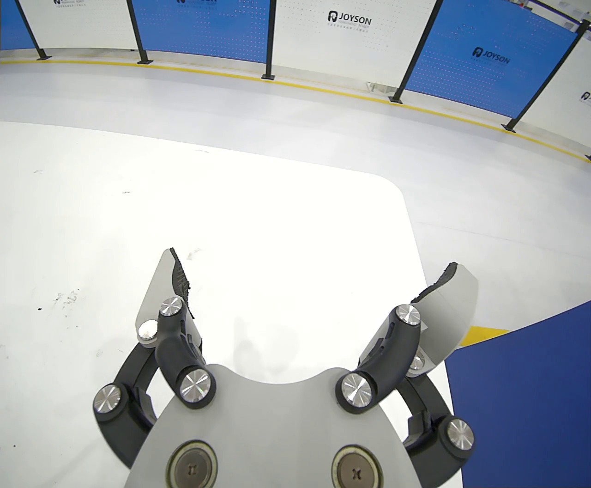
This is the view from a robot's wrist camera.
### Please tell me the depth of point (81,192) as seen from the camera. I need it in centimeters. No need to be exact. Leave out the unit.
32

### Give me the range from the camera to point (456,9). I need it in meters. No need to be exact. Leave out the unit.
1.67

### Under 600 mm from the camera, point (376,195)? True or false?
true

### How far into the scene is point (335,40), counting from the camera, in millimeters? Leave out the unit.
1946

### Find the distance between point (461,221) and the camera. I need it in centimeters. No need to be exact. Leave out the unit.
134

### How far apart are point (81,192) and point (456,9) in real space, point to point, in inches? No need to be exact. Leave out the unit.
114

